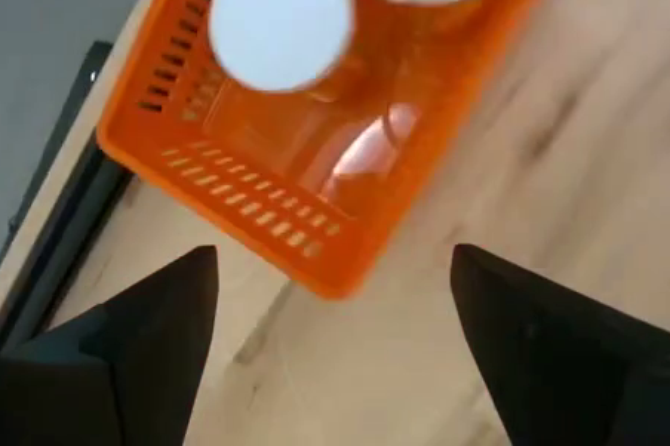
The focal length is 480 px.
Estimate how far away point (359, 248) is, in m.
0.160
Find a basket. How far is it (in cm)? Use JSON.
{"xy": [303, 171], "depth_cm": 21.0}
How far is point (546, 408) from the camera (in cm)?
7.2
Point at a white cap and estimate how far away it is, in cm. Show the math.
Pixel: (283, 0)
Endpoints: (209, 17), (353, 17)
Size in the image = 353 − 209 = 144 px
Physical size ≈ 4.5 cm
Depth = focal length × physical size ÷ size in the image = 480 × 4.5 ÷ 144 = 15.0 cm
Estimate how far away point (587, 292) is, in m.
0.183
